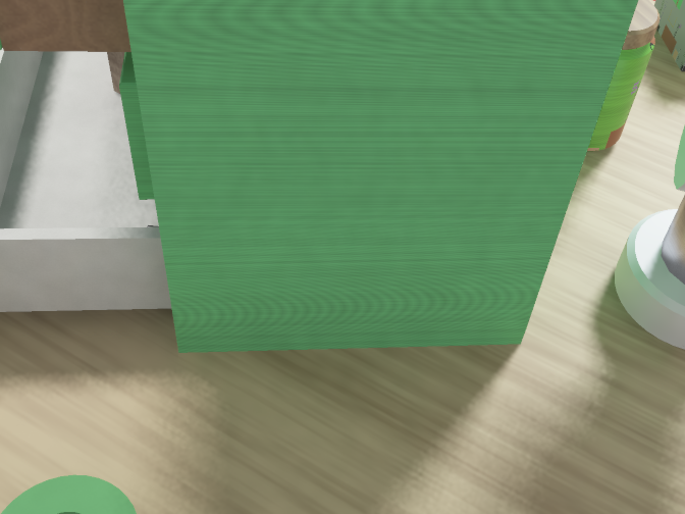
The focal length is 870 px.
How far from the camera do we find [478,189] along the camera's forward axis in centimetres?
42.5

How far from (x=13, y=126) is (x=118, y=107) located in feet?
0.244

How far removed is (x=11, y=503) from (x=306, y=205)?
202mm

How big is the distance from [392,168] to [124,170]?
0.243 meters

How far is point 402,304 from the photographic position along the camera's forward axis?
49.0cm

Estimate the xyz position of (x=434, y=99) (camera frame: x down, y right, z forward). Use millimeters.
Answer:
(-69, 41, 382)

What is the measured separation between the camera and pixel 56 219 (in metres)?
0.554

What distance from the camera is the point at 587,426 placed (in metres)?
0.490

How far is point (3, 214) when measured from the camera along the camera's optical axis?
0.554 meters

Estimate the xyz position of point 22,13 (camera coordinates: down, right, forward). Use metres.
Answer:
(-0.100, -0.132, 0.364)

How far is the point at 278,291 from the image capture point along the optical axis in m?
0.474

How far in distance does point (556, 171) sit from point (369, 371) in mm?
165

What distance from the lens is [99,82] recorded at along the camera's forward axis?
2.123ft

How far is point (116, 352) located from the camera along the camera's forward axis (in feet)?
1.670

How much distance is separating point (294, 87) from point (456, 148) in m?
0.083

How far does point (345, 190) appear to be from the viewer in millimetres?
420

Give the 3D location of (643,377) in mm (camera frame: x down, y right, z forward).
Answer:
(72, 179, 514)

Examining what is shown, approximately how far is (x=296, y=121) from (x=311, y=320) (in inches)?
5.72
